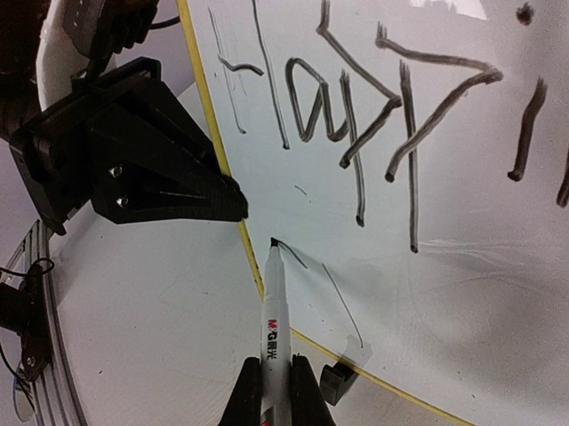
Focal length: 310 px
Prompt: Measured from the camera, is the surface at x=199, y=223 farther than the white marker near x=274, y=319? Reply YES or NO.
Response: YES

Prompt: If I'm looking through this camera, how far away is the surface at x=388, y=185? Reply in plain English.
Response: Around 8.0 centimetres.

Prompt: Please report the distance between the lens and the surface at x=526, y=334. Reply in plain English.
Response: 6.9 centimetres, roughly.

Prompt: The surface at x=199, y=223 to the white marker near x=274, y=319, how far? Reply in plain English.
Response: That's roughly 21.9 centimetres.

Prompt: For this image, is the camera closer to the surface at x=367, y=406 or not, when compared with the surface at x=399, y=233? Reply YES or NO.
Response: NO

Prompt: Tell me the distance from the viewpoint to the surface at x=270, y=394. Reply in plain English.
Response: Roughly 7.9 centimetres from the viewpoint.

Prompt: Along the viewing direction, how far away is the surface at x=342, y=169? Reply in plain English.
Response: The depth is 8.9 centimetres.

